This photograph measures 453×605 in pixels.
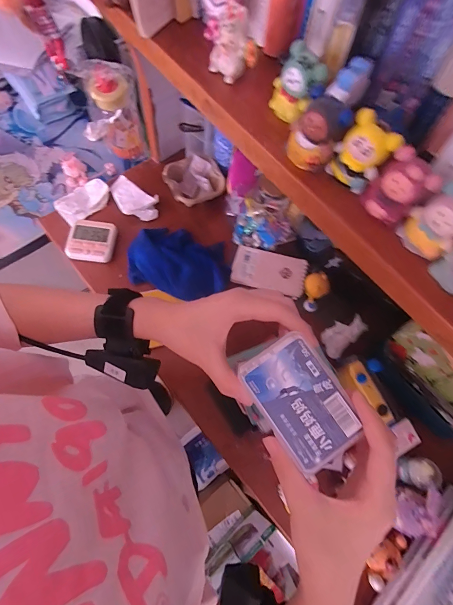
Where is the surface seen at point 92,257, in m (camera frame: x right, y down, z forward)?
(-0.249, -0.083, 0.594)

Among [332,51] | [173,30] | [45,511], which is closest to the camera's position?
[45,511]

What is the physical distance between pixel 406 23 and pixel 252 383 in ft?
0.953

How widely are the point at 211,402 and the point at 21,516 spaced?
0.472 m

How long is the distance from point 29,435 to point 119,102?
0.667 metres

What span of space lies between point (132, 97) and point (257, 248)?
406 millimetres

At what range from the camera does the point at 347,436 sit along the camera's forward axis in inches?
9.11

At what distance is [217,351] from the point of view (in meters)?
0.266

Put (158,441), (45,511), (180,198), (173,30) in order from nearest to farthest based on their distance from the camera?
(45,511)
(173,30)
(158,441)
(180,198)

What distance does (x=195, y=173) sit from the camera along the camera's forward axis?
2.180ft

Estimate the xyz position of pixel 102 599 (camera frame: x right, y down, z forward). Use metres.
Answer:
(-0.073, 0.174, 0.188)

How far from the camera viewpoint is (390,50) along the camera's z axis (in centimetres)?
25.7

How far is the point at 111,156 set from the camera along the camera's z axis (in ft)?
2.503

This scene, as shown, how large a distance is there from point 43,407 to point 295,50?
0.341 metres

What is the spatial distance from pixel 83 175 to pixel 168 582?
75.2 centimetres

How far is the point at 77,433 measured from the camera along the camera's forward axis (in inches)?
9.99

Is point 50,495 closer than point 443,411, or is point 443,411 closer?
point 50,495

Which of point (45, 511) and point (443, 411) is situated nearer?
point (45, 511)

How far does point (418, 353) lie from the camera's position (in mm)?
527

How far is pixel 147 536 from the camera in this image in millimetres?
268

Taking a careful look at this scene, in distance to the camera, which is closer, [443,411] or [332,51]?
[332,51]

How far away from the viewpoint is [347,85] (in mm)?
249

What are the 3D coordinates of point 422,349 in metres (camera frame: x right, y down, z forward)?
(0.319, 0.076, 0.521)
